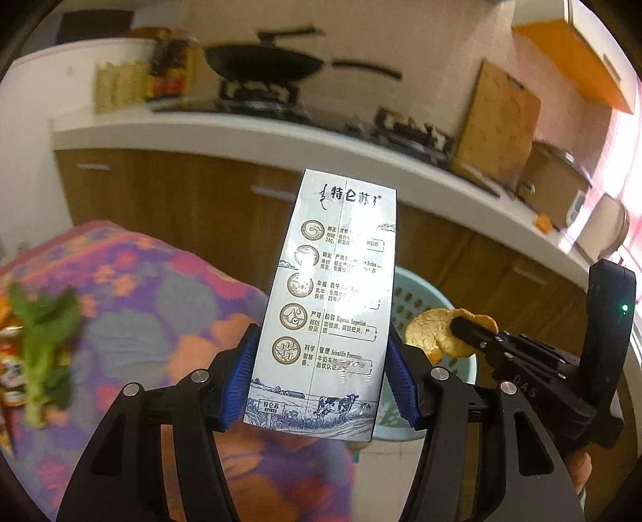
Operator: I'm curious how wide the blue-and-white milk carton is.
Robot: 5.3 centimeters.
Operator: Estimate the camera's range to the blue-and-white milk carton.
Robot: 10.3 centimeters.
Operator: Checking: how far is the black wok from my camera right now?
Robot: 40.1 centimeters.
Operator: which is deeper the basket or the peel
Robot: The basket.
